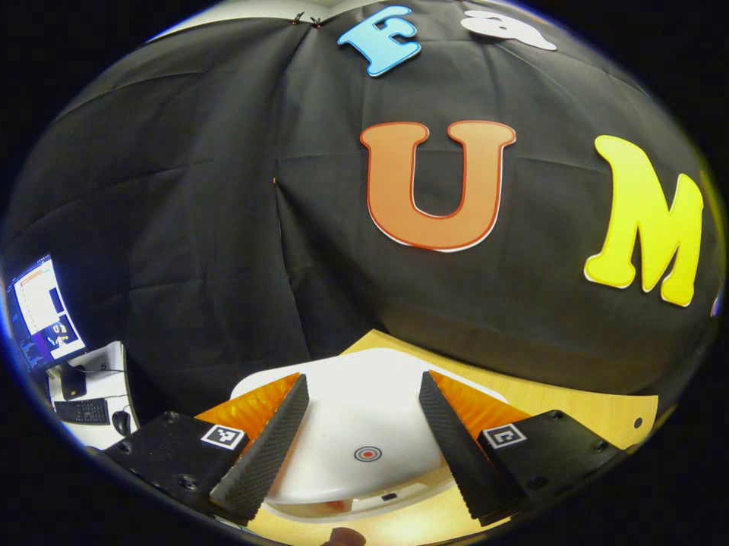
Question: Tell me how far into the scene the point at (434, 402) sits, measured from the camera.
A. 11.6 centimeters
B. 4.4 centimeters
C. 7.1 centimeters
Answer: A. 11.6 centimeters

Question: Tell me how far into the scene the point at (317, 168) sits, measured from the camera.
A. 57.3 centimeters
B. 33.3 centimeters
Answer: A. 57.3 centimeters

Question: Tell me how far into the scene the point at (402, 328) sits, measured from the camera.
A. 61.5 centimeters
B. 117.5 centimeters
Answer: A. 61.5 centimeters

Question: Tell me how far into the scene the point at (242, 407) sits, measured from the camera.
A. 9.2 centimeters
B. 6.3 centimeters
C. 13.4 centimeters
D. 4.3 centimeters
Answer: A. 9.2 centimeters

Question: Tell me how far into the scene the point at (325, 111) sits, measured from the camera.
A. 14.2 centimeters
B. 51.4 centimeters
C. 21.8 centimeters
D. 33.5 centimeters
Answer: B. 51.4 centimeters

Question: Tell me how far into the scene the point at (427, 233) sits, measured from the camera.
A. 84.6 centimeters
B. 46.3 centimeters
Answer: B. 46.3 centimeters

